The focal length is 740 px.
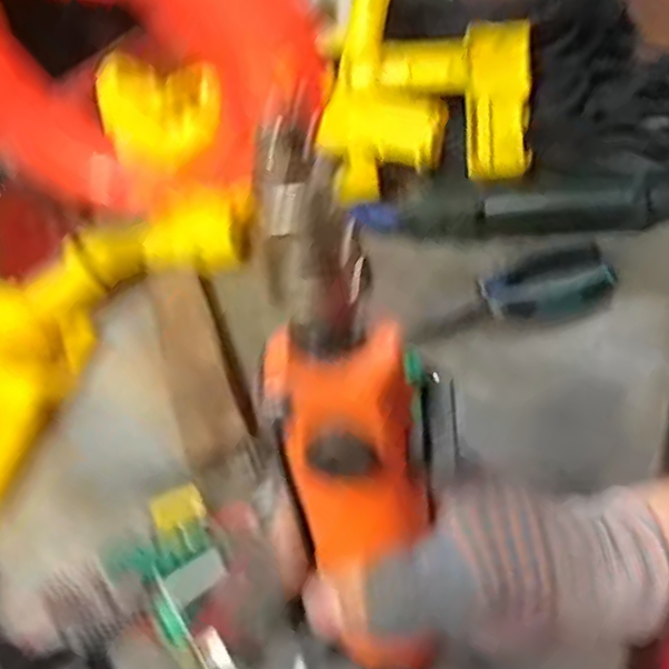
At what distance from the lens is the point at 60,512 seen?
1.547 feet

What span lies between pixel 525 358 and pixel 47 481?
0.31m

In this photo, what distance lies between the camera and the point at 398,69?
593 mm

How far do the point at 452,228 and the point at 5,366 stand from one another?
1.068 feet

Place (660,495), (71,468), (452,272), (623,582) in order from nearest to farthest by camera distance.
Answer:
(623,582), (660,495), (71,468), (452,272)

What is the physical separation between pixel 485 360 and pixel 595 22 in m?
0.31

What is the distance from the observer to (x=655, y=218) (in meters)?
0.52

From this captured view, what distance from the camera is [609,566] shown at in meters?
0.24

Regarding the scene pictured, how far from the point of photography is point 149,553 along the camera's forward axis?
0.42 meters

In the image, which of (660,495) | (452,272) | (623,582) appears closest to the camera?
(623,582)

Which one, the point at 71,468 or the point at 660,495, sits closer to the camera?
the point at 660,495

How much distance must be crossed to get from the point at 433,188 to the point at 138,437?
0.958ft

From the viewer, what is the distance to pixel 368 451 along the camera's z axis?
0.20 metres

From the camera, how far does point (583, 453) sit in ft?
1.44

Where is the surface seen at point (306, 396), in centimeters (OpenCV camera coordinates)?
(-0.6, 1.6, 19.4)

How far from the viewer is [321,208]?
0.579 ft

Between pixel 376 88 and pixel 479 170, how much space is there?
106 mm

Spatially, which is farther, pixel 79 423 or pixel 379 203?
pixel 379 203

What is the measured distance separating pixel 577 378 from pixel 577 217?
14.2 centimetres

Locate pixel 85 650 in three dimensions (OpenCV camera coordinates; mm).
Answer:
(-123, 159, 393)

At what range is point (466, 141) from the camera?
1.902 feet

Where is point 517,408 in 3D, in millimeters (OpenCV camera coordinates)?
(115, 46, 455)

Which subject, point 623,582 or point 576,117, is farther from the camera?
point 576,117
